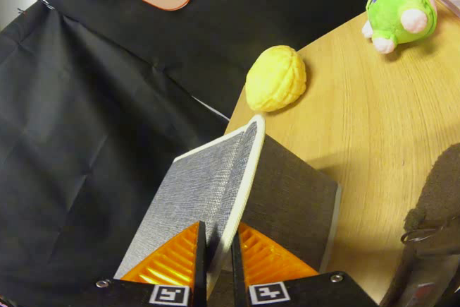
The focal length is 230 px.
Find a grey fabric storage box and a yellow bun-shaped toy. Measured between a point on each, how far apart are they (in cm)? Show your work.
Grey fabric storage box: pixel (239, 181), depth ≈ 14.8 cm
Yellow bun-shaped toy: pixel (277, 75), depth ≈ 43.9 cm
Difference across the image ≈ 19.2 cm
Depth difference = 43.9 - 14.8 = 29.1 cm
Total distance = sqrt(difference across the image^2 + depth difference^2) = sqrt(19.2^2 + 29.1^2) = 34.9 cm
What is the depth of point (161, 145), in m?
0.953
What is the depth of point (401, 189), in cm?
17.8
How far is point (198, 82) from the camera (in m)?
1.027
